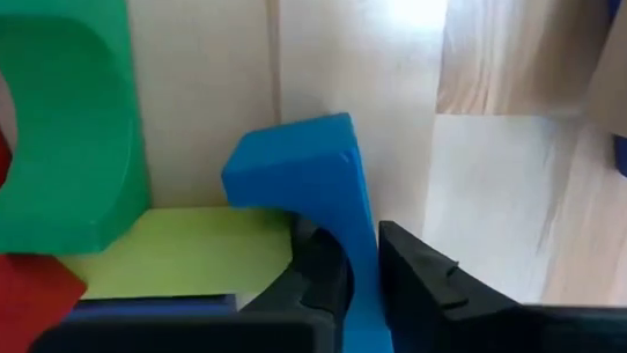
- true distance pixel (x=366, y=200) to pixel (x=178, y=132): 0.061 metres
- true distance pixel (x=73, y=221) to pixel (x=300, y=197): 0.055 metres
- true distance pixel (x=43, y=192) to pixel (x=553, y=278): 0.155 metres
- deeper of pixel (x=553, y=278) and pixel (x=43, y=192): pixel (x=553, y=278)
- less depth (pixel (x=366, y=200) vs pixel (x=324, y=48)): pixel (x=366, y=200)
